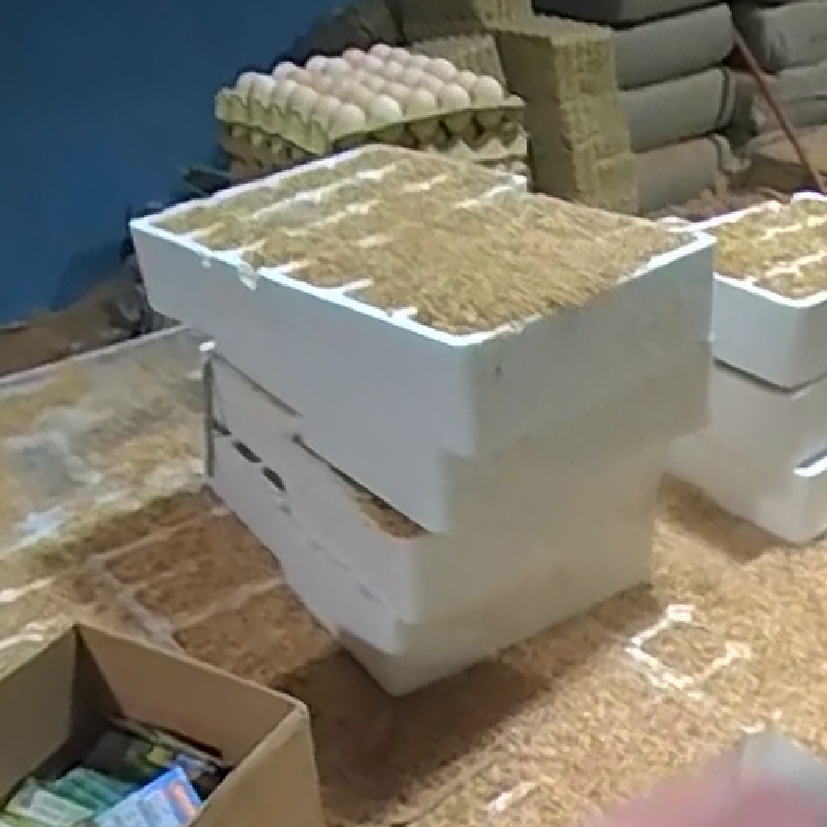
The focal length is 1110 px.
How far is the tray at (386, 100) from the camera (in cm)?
140.6
